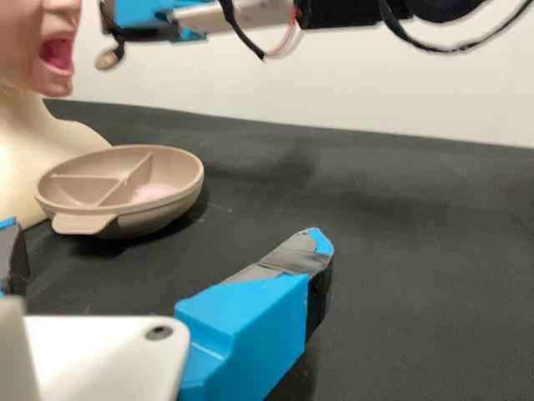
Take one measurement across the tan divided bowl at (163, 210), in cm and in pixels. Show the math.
Physical size ≈ 16.8 cm
Edges: (36, 191), (200, 191)
Size in the image = 200 - 36 = 164 px
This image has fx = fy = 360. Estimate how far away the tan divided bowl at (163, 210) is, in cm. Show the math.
Distance = focal length · physical size / size in the image = 360 · 16.8 / 164 = 36.9 cm
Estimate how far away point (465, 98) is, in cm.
58.7
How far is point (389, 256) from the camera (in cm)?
35.7
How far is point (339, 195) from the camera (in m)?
0.458
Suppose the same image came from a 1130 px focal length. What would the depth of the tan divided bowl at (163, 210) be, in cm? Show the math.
Distance = focal length · physical size / size in the image = 1130 · 16.8 / 164 = 115.8 cm
